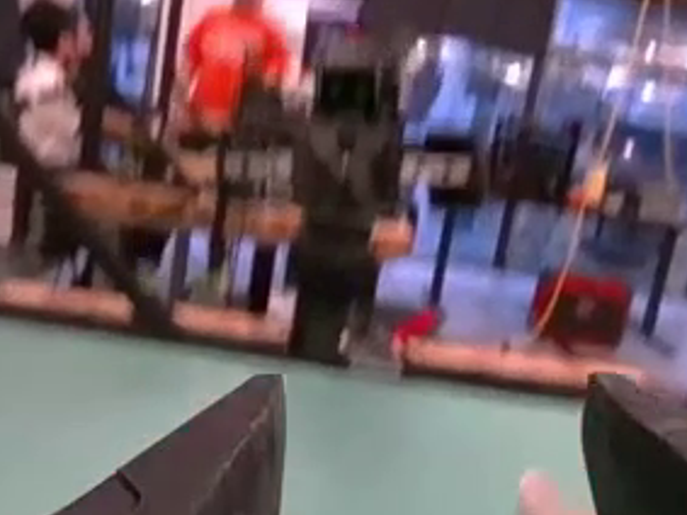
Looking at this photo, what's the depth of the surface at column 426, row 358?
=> 0.83m
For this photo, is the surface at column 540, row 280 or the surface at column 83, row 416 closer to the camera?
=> the surface at column 83, row 416
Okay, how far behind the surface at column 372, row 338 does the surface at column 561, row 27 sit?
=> 3.41m
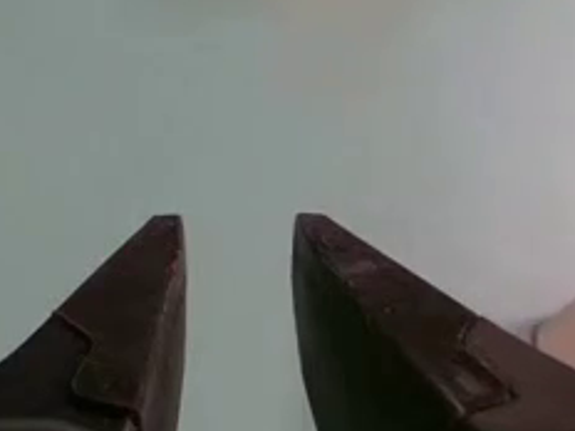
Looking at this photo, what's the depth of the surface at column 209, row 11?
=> 0.38m
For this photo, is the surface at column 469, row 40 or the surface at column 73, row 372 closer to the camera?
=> the surface at column 73, row 372
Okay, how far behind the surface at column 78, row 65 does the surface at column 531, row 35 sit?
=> 0.20m
